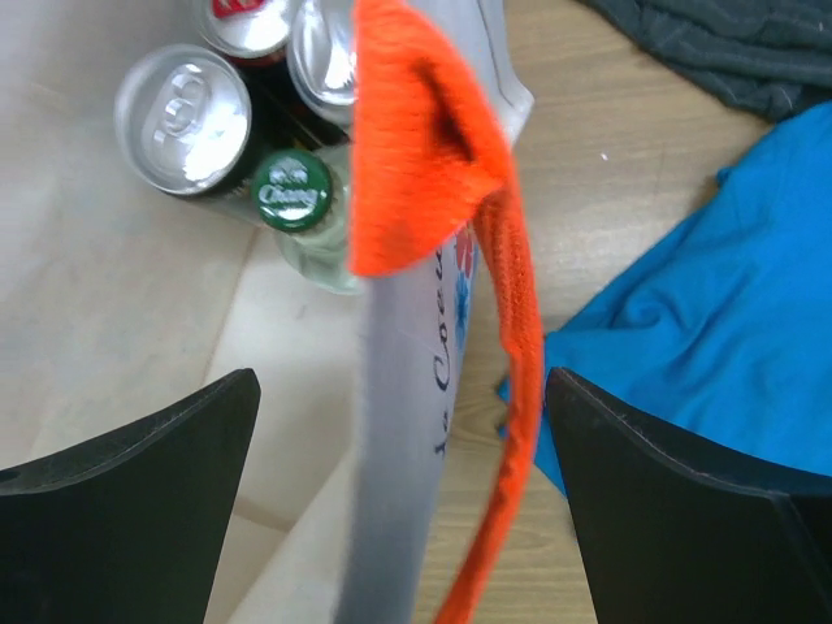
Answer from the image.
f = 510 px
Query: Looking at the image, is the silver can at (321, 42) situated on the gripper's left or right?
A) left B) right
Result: A
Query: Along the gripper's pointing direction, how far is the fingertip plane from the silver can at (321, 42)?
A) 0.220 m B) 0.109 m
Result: B
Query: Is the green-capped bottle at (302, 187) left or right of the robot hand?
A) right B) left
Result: B
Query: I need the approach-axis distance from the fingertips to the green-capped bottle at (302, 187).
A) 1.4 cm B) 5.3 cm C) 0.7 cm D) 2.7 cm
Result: B
